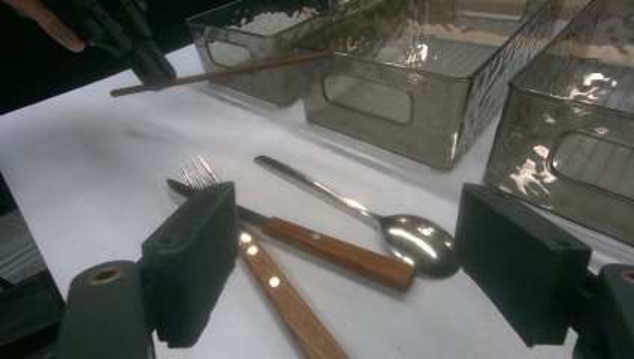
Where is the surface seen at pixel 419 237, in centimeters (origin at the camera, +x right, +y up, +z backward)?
(6.6, -3.7, -20.7)

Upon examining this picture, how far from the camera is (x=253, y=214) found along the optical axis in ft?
0.741

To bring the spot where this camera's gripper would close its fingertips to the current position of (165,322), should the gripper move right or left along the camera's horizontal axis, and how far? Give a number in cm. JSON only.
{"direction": "left", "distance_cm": 4.0}

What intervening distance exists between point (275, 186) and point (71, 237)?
0.159m

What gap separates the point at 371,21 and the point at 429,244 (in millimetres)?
263

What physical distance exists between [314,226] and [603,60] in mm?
366

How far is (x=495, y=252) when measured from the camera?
0.084 m

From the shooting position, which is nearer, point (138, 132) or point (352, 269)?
point (352, 269)

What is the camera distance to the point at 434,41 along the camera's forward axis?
0.437 metres

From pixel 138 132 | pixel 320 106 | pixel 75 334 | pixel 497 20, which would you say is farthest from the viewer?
pixel 497 20

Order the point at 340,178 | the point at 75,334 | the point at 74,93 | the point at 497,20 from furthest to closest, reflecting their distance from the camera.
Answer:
the point at 74,93 > the point at 497,20 > the point at 340,178 > the point at 75,334

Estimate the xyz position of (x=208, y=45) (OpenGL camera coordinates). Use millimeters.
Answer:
(-125, 156, -377)

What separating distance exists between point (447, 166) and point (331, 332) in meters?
0.148

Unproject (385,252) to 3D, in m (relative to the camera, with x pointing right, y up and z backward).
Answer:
(0.043, -0.046, -0.204)

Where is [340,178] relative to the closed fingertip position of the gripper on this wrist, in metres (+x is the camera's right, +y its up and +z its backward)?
(0.010, 0.007, -0.146)

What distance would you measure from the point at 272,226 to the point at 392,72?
13.3cm

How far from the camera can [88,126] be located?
37.2cm

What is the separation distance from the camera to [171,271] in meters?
0.063

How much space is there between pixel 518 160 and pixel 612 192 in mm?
47

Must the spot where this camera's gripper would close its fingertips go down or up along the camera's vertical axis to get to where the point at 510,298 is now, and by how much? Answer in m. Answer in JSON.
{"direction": "down", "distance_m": 0.023}

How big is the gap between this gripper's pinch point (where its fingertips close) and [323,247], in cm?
9.0

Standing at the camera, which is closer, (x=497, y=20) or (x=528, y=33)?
(x=528, y=33)

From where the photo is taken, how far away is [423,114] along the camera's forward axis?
22.6 centimetres

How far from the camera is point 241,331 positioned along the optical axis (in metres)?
0.176

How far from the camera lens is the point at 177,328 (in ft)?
0.219

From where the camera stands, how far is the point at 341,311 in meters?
0.178
